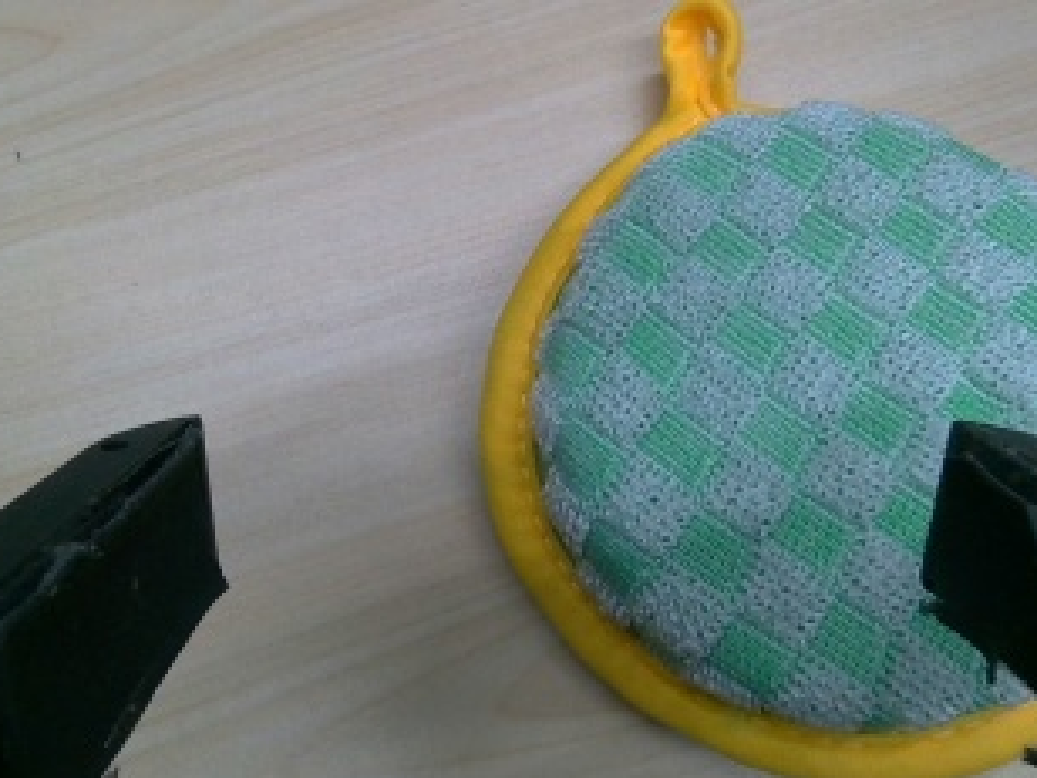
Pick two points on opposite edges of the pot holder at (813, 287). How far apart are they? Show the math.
Actual span ~ 11.1 cm
Edge pixels: (666, 721), (985, 158)
Apparent span = sqrt((985 - 666)**2 + (721 - 158)**2) = 647 px
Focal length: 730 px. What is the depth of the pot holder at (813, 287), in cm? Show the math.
Depth = focal length * actual span / apparent span = 730 * 11.1 / 647 = 12.5 cm
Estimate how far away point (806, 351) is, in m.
0.12
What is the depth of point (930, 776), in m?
0.12
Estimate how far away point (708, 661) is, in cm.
11.0
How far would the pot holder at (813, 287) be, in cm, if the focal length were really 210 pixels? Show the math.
Depth = focal length * actual span / apparent span = 210 * 11.1 / 647 = 3.6 cm
